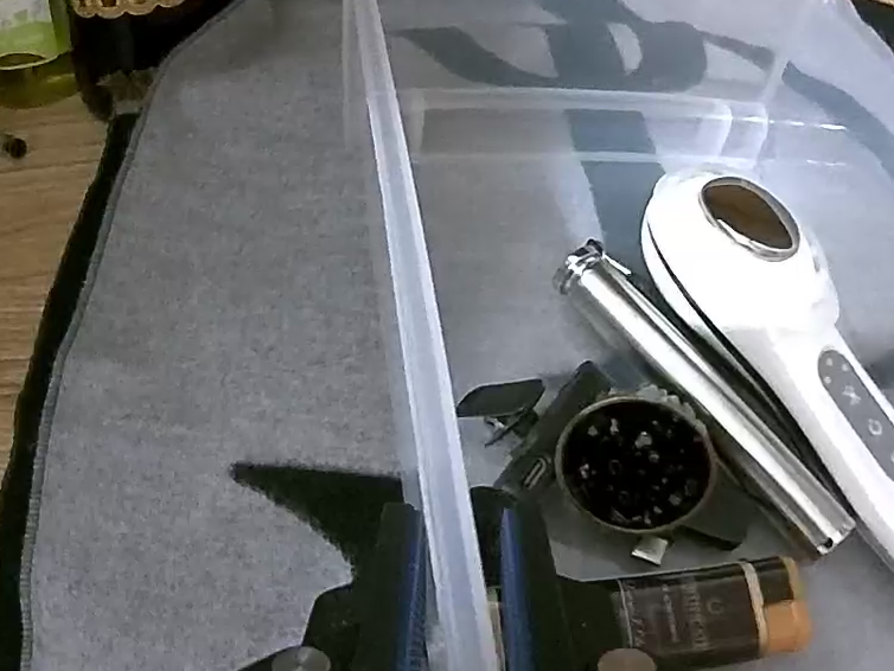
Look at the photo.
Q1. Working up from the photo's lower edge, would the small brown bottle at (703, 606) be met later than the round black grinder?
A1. no

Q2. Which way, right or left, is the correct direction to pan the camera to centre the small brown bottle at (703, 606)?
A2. right

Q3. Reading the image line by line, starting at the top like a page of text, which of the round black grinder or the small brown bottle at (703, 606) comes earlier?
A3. the round black grinder

